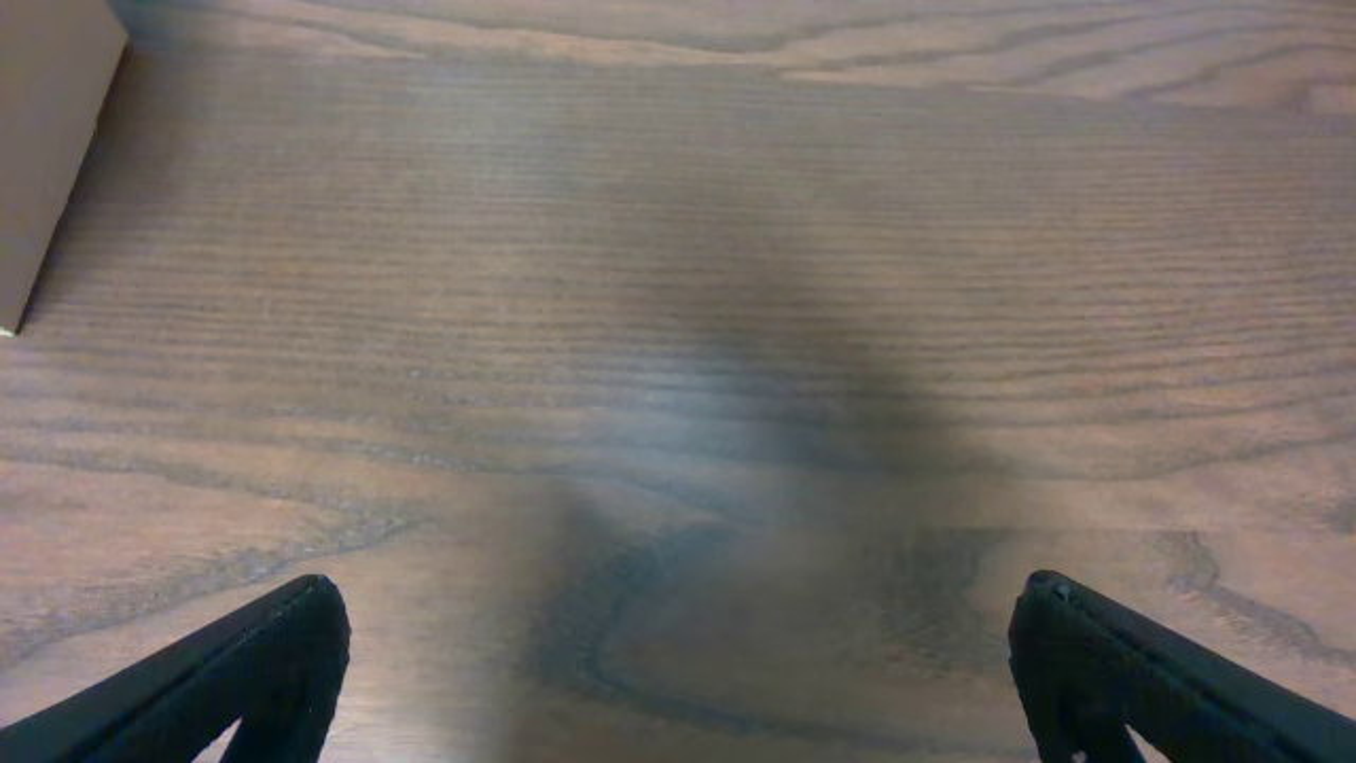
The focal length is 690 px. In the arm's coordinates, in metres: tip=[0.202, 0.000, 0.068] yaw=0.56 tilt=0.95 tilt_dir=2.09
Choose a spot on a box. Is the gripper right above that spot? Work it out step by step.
Box: pixel (64, 34)
Where the gripper would land: (650, 690)
Offset right in the image ~ -0.196 m
Offset up in the image ~ 0.187 m
Image right, in the arm's axes = (cos(yaw), sin(yaw)) = (cos(0.56), sin(0.56)) = (0.847, 0.531)
Image up, in the arm's axes = (-sin(yaw), cos(yaw)) = (-0.531, 0.847)
Move = offset right * image right + offset up * image up = -0.196 * (0.847, 0.531) + 0.187 * (-0.531, 0.847) = (-0.265, 0.054) m
Target = tip + move = (0.202, 0.000) + (-0.265, 0.054) = (-0.063, 0.054) m
Length of the move = sqrt((-0.265)**2 + 0.054**2) = 0.270 m
Lined up (within 0.02 m)? 0.270 >= 0.02, so no
